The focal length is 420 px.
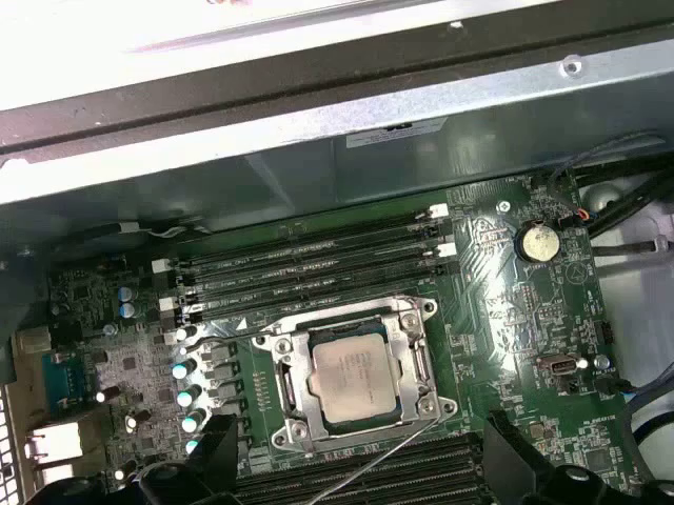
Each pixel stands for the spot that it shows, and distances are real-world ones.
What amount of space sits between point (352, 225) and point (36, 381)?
7.23 inches

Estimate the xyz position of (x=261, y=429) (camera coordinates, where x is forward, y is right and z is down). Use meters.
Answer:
(0.230, -0.040, 0.096)

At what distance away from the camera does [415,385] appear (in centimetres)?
22.3

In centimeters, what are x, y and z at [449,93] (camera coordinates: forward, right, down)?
(13.5, 3.7, -5.3)

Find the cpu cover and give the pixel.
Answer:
(421, 363)

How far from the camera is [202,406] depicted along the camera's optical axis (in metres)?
0.23

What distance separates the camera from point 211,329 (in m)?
0.23

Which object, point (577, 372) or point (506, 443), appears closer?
point (506, 443)

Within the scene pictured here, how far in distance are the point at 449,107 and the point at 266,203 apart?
0.10 metres

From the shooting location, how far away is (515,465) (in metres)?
0.11

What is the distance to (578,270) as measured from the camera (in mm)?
229

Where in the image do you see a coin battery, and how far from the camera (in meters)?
(539, 242), 0.227 meters

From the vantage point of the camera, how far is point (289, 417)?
22.7 centimetres

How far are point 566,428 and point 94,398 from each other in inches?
10.25

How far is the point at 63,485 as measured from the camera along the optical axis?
9.4 centimetres

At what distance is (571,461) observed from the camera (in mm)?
226

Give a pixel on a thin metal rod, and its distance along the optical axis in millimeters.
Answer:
(379, 458), 226 millimeters

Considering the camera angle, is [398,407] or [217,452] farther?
[398,407]

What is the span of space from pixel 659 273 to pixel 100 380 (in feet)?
1.07
